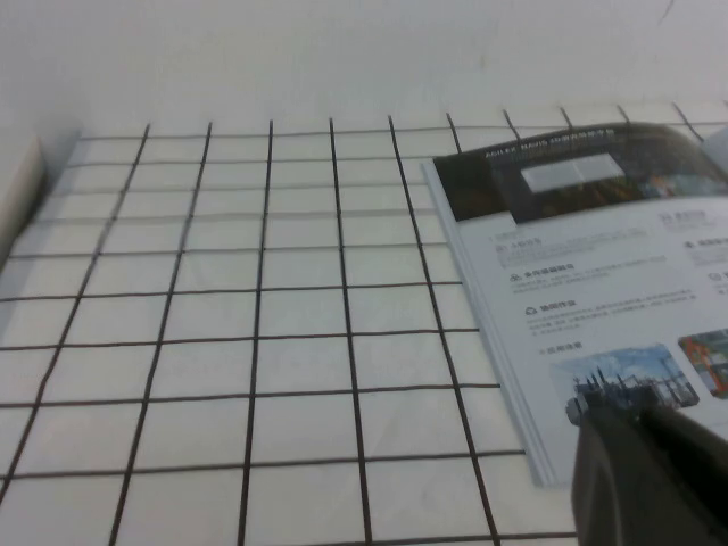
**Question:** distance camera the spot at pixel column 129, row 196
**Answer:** 48.9 centimeters.

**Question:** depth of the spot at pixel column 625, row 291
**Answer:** 38.1 centimeters.

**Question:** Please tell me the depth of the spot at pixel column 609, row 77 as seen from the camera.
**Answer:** 60.1 centimeters.

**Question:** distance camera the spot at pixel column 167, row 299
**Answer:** 39.8 centimeters.

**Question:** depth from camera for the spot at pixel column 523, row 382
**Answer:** 34.7 centimeters.

